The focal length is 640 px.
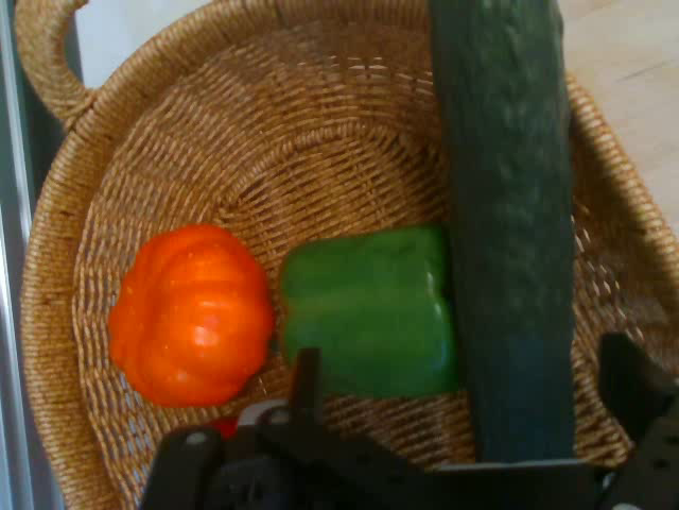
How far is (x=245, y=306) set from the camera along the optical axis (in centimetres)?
26.8

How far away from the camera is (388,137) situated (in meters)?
0.298

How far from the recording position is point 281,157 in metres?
0.314

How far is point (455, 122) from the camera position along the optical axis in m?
0.188

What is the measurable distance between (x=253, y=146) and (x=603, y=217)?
0.537ft

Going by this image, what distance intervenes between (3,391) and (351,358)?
0.240 meters

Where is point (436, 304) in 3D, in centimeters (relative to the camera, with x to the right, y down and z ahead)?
(3.4, 1.8, 22.5)

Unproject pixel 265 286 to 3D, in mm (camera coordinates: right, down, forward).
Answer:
(-33, 14, 283)

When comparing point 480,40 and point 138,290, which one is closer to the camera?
point 480,40

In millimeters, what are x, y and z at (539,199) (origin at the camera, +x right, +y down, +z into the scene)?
(56, -15, 181)

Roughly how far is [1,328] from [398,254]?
256 millimetres

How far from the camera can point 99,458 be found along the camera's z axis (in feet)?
0.969

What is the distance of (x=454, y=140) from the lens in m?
0.190

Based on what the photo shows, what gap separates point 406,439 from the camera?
0.297m

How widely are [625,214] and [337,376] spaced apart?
0.116m

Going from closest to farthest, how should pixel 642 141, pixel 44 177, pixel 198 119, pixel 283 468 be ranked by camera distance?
pixel 283 468, pixel 642 141, pixel 198 119, pixel 44 177

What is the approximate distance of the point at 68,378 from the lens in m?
0.296

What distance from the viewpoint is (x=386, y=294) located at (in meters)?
0.234

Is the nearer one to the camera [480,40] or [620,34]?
[480,40]

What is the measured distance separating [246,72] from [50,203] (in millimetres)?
103

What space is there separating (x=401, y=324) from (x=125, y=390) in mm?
155

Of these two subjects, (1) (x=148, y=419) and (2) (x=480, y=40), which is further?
(1) (x=148, y=419)

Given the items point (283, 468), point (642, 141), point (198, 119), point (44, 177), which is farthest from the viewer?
point (44, 177)
